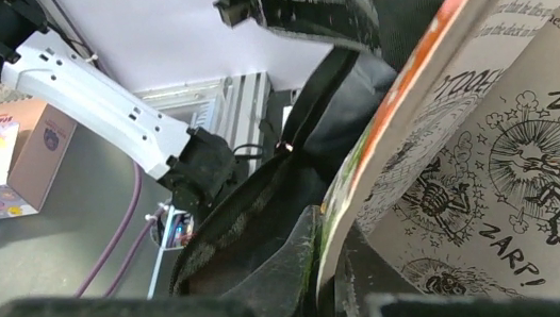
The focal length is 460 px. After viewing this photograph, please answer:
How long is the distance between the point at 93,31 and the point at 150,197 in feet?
1.04

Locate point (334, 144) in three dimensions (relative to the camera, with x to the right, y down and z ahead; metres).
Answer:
(0.036, -0.009, 0.292)

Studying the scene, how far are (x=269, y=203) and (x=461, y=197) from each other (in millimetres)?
149

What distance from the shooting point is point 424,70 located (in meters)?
0.08

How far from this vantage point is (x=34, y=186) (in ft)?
2.55

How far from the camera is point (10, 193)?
738 millimetres

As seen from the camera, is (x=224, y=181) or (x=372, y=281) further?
(x=224, y=181)

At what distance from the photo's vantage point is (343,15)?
0.730ft

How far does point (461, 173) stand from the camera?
0.634ft

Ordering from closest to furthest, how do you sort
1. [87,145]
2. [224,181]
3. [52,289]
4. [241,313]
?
[241,313]
[224,181]
[52,289]
[87,145]

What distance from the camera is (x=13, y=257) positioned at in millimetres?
737

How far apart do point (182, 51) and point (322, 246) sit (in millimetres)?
796

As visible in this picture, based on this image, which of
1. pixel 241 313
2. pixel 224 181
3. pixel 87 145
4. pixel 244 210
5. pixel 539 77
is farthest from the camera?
pixel 87 145

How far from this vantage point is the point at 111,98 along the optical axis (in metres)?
0.54

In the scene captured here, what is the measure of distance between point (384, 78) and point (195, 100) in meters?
0.66

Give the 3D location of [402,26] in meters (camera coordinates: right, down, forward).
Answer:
(0.057, -0.061, 0.207)

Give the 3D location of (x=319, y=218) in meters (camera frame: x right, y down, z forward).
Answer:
(0.011, 0.016, 0.124)

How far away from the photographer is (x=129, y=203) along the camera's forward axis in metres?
0.74

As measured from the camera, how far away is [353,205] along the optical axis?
0.10 metres

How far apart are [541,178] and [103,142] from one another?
800 mm

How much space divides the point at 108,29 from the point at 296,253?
2.694 feet

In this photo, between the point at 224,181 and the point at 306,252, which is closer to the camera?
the point at 306,252

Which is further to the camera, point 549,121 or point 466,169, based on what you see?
point 466,169
